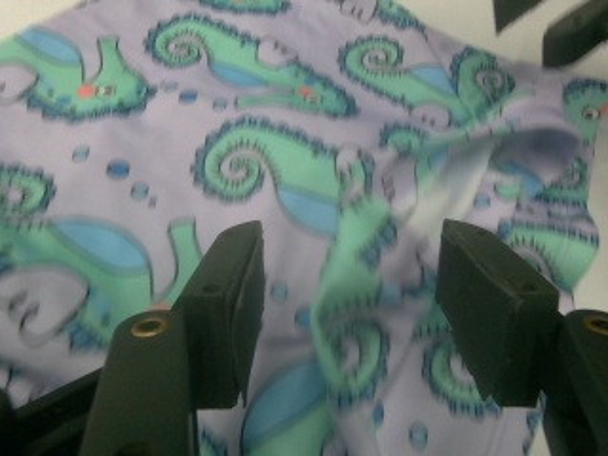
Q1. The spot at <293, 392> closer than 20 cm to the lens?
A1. yes

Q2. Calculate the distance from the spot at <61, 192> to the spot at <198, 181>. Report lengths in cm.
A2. Estimated: 5.3 cm.

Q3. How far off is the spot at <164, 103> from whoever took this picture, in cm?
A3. I'd estimate 20.0 cm.

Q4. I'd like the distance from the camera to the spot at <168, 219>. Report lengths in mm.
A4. 160 mm.

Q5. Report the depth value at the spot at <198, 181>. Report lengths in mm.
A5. I'd say 172 mm.

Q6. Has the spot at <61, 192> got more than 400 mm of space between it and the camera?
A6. no

